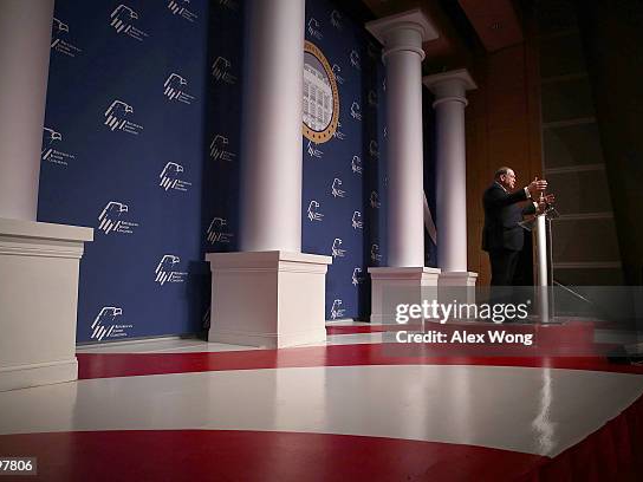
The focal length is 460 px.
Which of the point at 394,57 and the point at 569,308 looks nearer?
the point at 569,308

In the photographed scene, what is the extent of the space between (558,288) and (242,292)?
2583mm

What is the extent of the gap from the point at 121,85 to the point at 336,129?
266 centimetres

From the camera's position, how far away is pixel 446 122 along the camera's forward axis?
722 cm

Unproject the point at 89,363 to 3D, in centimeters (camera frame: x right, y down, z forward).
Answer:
(-114, 60, 227)

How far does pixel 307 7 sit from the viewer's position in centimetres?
480

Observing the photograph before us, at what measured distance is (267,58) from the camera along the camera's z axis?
338 centimetres

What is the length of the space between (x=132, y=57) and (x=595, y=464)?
10.5 feet

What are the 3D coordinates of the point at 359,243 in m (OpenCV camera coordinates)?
(0.45, 0.04, 5.49)

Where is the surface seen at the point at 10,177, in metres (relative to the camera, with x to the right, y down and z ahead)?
(-1.22, -0.25, 1.81)

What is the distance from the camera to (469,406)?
4.99 ft

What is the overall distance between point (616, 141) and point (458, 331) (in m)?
5.91

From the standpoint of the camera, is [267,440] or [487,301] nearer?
[267,440]

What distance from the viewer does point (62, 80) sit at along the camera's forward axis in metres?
2.61

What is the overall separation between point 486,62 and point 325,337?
652 centimetres

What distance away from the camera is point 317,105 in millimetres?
4844

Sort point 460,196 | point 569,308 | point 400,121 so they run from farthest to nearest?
point 460,196 > point 400,121 > point 569,308

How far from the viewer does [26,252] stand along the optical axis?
1.78 m

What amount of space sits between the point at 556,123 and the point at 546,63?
106cm

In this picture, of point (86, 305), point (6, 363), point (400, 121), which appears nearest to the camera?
point (6, 363)

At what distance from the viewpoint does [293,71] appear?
11.3 ft

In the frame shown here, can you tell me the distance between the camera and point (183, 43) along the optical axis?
3.39m

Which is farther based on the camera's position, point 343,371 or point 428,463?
point 343,371
